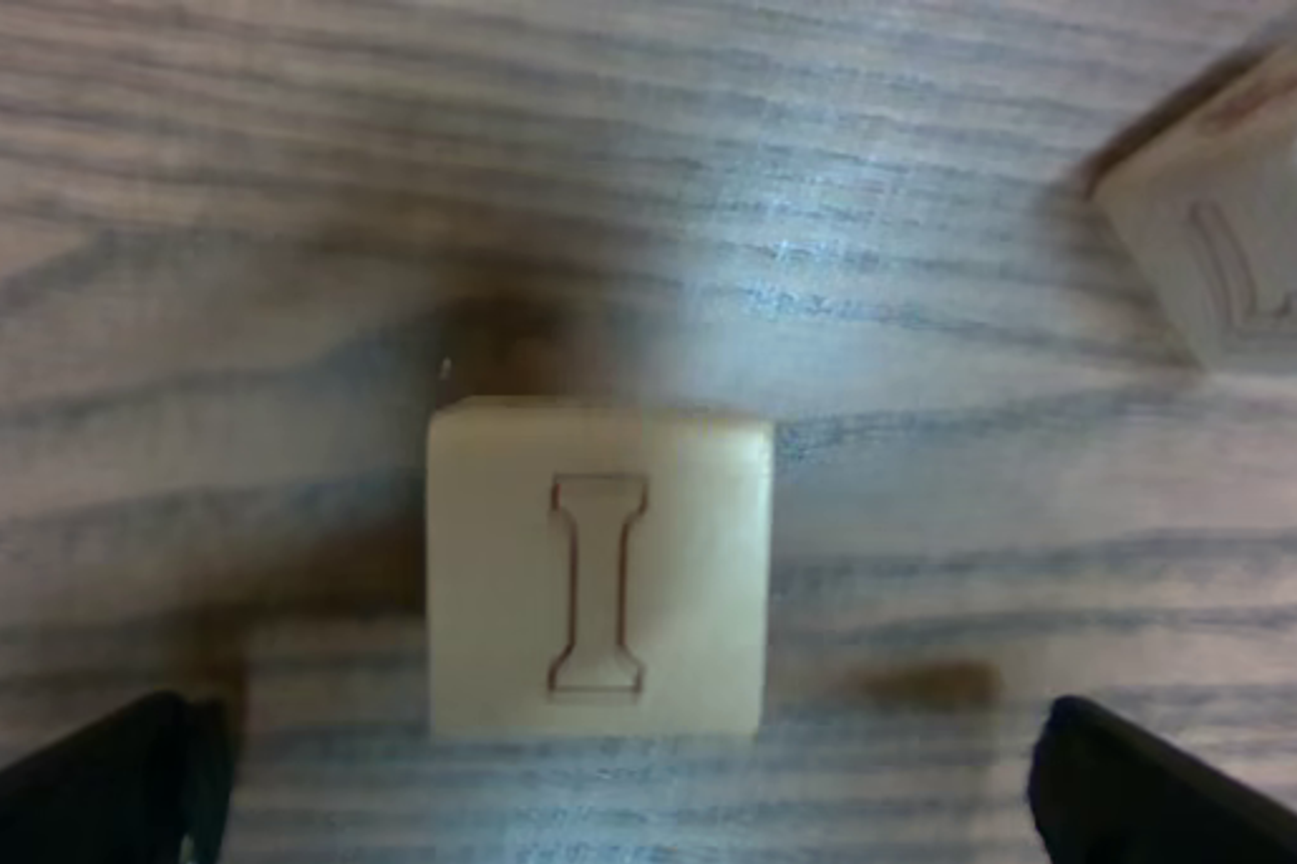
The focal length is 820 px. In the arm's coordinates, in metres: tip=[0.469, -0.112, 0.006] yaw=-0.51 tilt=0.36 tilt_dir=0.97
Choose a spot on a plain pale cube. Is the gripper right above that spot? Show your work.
Plain pale cube: pixel (600, 505)
Spot straight below the gripper: (589, 708)
Error right in the image ≈ -0.001 m
Error up in the image ≈ 0.032 m
Image right, in the arm's axes = (cos(yaw), sin(yaw)) = (cos(-0.51), sin(-0.51)) = (0.873, -0.488)
Image up, in the arm's axes = (-sin(yaw), cos(yaw)) = (0.488, 0.873)
Move = error right × image right + error up × image up = -0.001 × (0.873, -0.488) + 0.032 × (0.488, 0.873) = (0.015, 0.028) m
New position = tip + move = (0.469, -0.112) + (0.015, 0.028) = (0.484, -0.084) m
Distance to move = √(0.015² + 0.028²) = 0.032 m
Lined up (within 0.02 m)? 0.032 ≥ 0.02, so no
